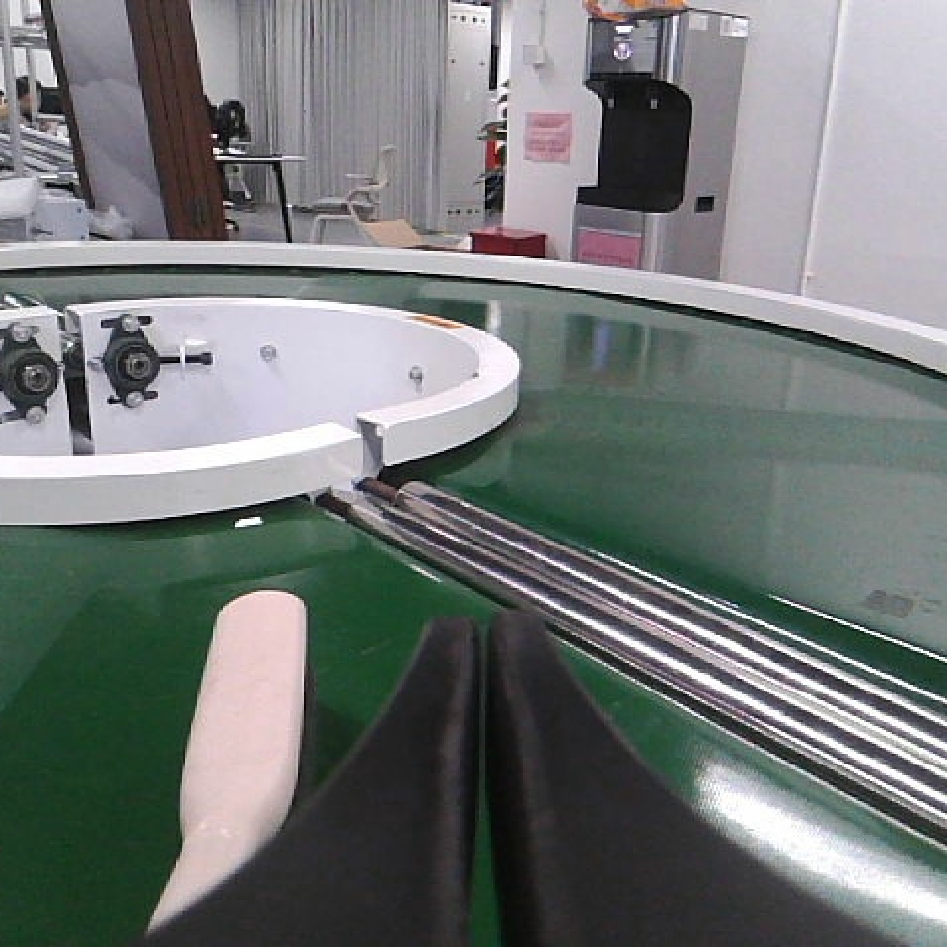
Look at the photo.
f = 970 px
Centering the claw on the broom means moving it 7.4 centimetres left and 13.7 centimetres down.
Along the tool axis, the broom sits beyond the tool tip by 16.9 centimetres.
